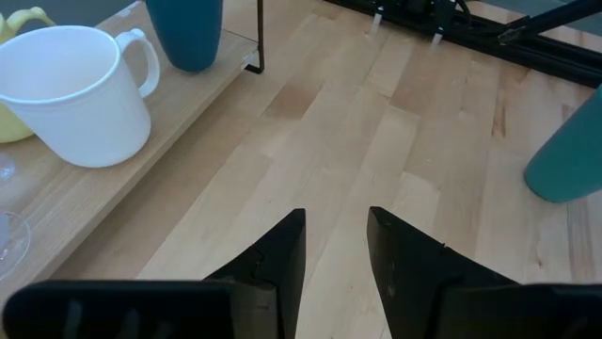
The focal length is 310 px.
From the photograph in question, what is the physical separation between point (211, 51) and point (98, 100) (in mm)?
147

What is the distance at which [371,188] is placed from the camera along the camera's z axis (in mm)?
350

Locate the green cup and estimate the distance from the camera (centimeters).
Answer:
(569,161), 31.2 centimeters

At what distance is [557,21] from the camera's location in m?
0.466

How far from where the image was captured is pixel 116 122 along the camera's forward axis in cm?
24.5

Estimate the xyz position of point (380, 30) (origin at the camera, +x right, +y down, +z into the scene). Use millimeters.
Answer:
(138, -256, 543)

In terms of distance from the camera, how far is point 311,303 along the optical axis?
273 mm

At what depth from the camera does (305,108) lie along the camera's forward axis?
41.2 cm

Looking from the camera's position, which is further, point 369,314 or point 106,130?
point 369,314

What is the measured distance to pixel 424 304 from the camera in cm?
6.4

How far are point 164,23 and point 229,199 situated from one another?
18.1cm

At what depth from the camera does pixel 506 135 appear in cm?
42.3

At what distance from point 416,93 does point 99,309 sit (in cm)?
47.9

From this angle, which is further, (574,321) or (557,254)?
(557,254)

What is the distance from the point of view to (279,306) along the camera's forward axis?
2.73 inches

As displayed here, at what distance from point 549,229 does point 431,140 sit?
165mm

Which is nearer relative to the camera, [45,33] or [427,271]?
[427,271]

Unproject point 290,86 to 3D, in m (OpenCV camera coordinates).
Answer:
(-0.019, -0.124, 0.434)
